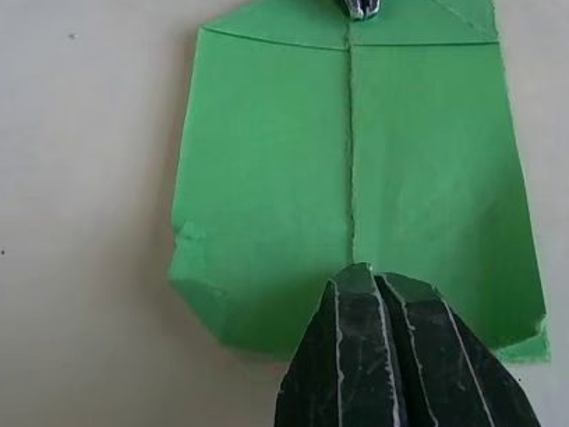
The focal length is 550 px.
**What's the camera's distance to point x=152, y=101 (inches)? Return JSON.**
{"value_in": 4.9}

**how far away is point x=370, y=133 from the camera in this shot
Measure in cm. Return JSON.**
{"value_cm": 11.8}

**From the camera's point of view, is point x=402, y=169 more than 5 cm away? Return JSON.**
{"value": true}

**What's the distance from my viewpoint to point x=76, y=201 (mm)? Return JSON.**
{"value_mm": 114}

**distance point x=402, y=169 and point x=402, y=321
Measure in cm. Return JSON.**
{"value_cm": 4.7}

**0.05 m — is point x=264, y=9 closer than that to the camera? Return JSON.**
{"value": false}

